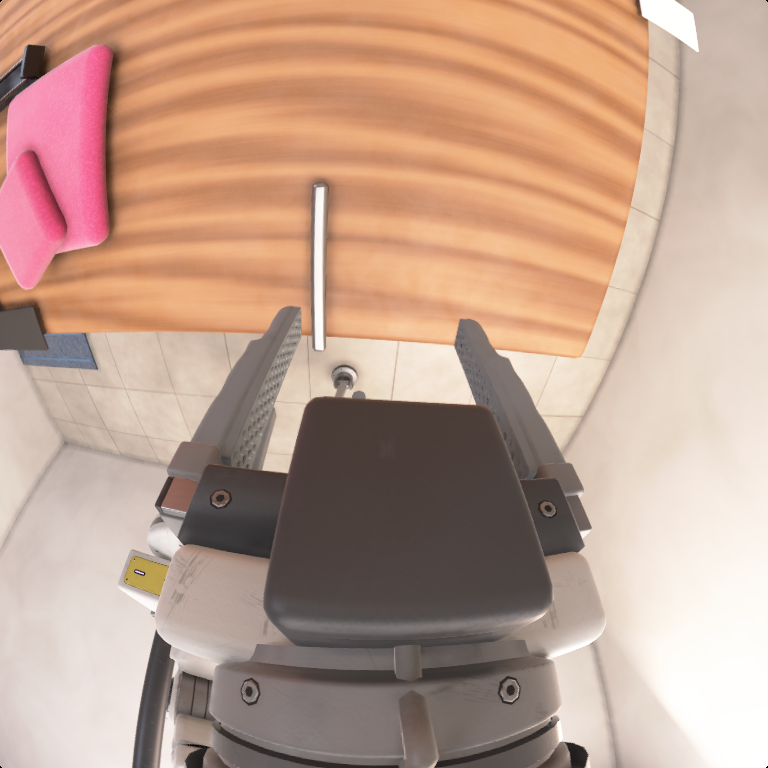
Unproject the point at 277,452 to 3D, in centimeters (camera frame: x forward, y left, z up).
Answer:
(146.2, 50.3, -32.3)

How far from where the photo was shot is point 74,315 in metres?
0.276

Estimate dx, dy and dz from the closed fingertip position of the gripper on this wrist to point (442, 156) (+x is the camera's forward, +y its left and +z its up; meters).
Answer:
(0.050, -0.049, 0.153)

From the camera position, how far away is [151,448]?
1471 millimetres

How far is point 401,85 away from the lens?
0.588 ft

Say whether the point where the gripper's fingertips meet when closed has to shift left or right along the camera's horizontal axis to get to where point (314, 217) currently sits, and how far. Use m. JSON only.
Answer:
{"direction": "left", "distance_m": 0.054}

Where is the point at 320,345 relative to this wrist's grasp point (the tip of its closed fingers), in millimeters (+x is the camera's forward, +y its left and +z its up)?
(142, 59, 7)

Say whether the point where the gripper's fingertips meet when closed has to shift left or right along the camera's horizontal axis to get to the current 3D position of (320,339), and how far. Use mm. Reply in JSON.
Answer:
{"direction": "left", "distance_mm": 58}

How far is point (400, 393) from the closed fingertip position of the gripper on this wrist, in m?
1.104

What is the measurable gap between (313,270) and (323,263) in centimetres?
1.1

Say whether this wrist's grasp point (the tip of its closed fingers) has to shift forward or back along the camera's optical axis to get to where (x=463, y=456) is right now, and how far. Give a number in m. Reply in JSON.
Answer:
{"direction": "back", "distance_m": 0.123}

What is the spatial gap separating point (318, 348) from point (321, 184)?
0.152 meters

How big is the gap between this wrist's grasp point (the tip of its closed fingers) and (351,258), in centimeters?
13.2

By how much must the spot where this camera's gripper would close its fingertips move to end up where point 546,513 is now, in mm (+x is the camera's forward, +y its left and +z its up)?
(-107, -36, -57)

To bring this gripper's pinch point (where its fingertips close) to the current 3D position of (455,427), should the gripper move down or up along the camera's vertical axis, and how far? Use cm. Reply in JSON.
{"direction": "down", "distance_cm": 3.6}

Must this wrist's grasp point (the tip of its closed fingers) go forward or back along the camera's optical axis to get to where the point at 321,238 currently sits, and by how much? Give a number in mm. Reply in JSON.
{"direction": "forward", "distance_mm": 82}

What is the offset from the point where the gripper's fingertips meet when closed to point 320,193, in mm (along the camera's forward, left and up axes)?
(59, 48, 121)

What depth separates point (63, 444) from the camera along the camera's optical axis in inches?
57.49

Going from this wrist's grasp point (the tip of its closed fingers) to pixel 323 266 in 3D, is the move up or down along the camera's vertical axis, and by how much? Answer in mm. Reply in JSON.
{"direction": "up", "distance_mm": 70}
